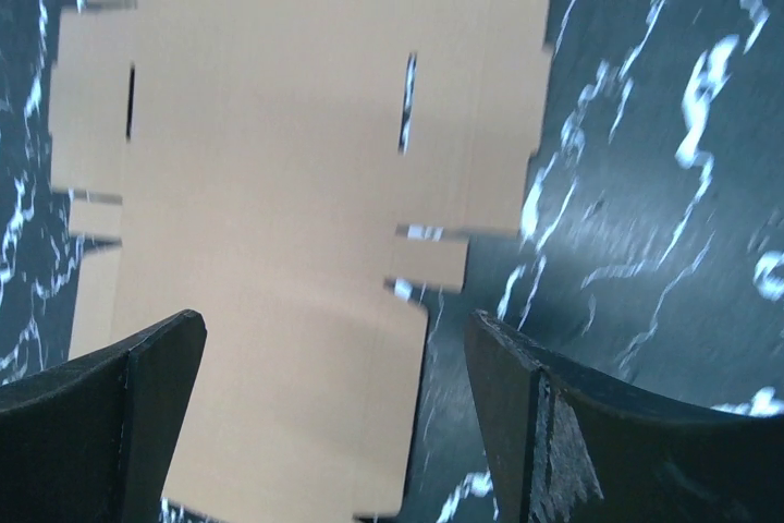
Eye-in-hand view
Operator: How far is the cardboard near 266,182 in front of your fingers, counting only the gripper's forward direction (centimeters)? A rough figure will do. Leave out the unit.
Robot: 14
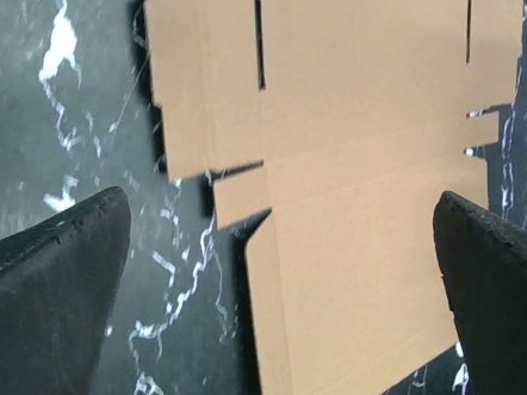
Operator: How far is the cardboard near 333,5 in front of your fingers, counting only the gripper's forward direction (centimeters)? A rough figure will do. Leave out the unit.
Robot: 18
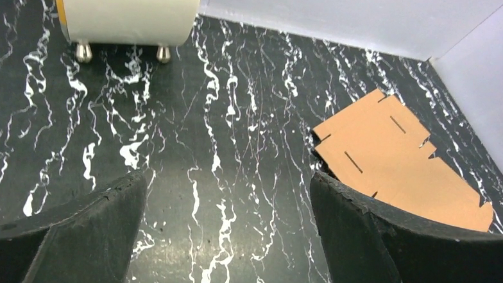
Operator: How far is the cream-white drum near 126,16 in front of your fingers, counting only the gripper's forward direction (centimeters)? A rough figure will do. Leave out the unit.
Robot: 28
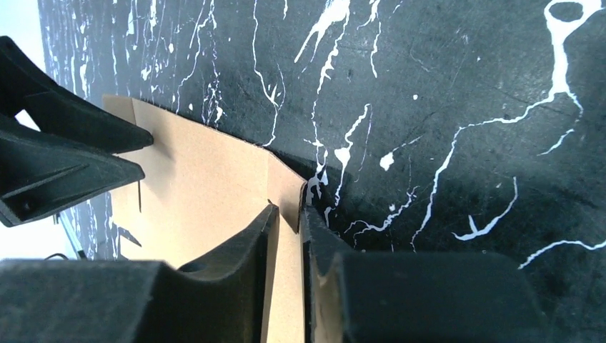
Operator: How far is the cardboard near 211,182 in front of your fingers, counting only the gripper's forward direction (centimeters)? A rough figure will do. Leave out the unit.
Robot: 5
